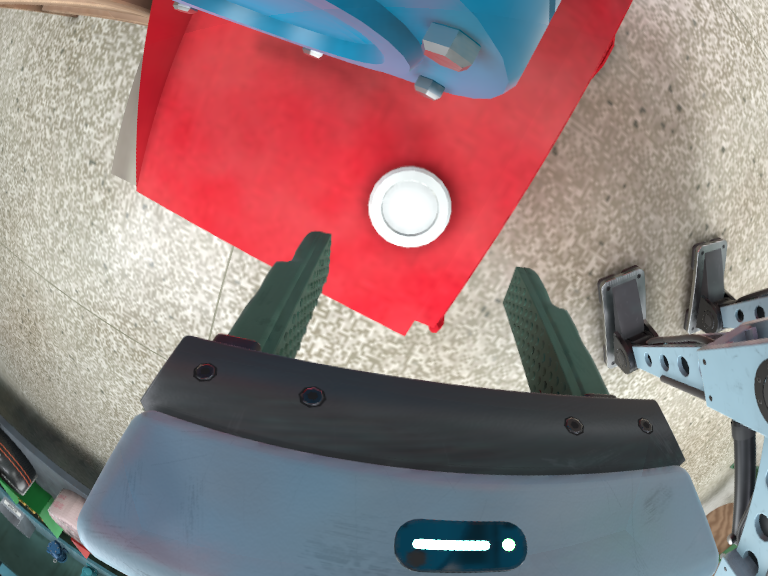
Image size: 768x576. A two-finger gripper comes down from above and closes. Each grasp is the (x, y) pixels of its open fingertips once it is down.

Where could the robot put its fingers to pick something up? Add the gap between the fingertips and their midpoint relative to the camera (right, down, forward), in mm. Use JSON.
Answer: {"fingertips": [[352, 209], [467, 201]], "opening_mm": 70, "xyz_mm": [16, -50, 212]}

